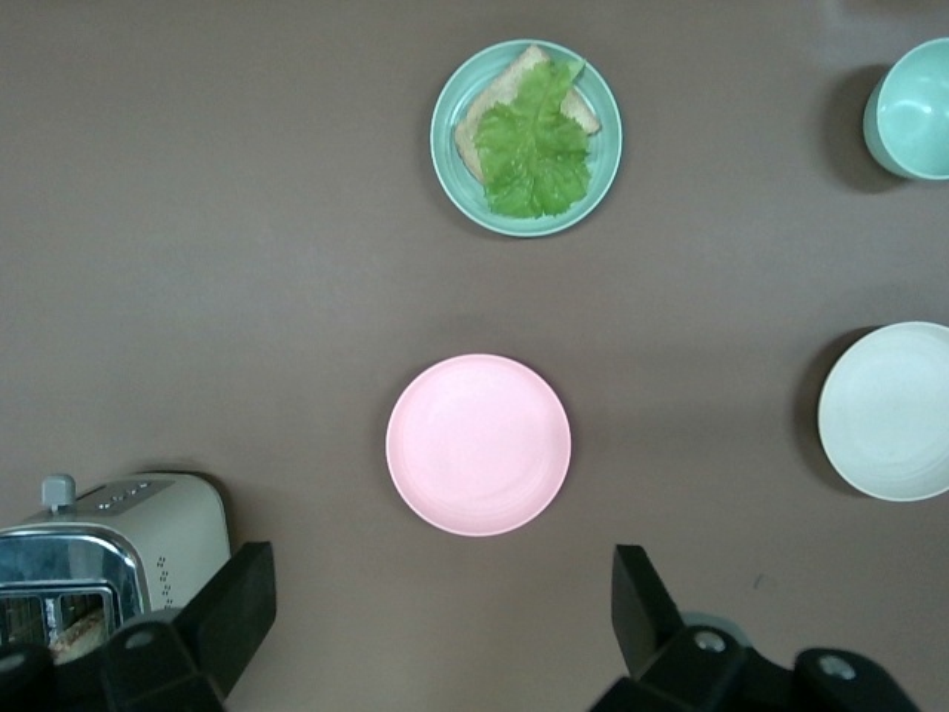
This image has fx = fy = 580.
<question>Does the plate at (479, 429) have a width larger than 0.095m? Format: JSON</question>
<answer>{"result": true}</answer>
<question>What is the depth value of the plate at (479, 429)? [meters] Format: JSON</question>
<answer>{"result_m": 0.640}</answer>
